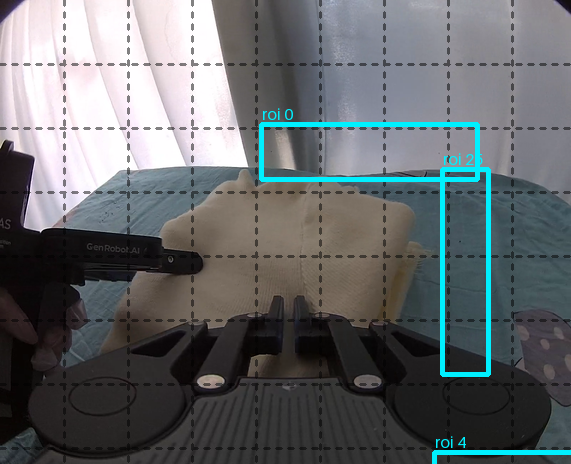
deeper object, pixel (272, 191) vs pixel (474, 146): pixel (474, 146)
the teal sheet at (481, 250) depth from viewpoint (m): 0.207
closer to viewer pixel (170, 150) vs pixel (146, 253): pixel (146, 253)
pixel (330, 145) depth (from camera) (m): 0.460
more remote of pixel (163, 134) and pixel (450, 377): pixel (163, 134)
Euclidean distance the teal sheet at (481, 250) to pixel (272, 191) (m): 0.215
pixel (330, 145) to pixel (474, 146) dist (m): 0.263
